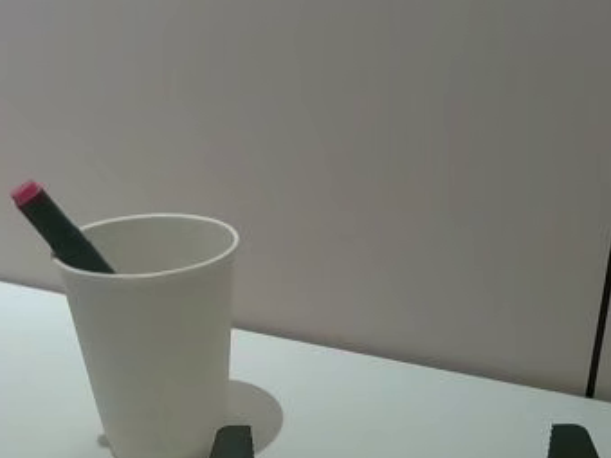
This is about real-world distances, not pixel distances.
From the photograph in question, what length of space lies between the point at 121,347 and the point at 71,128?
0.834 ft

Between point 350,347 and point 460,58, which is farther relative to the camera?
point 350,347

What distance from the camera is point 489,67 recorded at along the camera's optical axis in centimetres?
39.0

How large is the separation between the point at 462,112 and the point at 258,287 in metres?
0.189

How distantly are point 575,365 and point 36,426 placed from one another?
0.318 meters

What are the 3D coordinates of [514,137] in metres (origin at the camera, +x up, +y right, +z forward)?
(0.051, 0.117, 0.395)

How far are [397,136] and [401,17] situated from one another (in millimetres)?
66

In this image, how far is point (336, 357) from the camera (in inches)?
18.50

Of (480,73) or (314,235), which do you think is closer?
(480,73)

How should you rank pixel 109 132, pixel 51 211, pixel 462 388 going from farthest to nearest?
pixel 109 132 → pixel 462 388 → pixel 51 211

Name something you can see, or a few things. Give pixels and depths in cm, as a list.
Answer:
- cup (161, 343): 32.3 cm

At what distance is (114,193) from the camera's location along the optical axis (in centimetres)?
53.0

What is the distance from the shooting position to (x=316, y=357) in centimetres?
47.0

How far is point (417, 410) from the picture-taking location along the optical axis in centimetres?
40.7

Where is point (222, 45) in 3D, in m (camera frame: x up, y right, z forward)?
(0.112, -0.050, 0.456)

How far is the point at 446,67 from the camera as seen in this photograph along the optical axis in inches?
15.75

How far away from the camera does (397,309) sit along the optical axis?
1.506 feet

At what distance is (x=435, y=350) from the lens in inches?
17.97
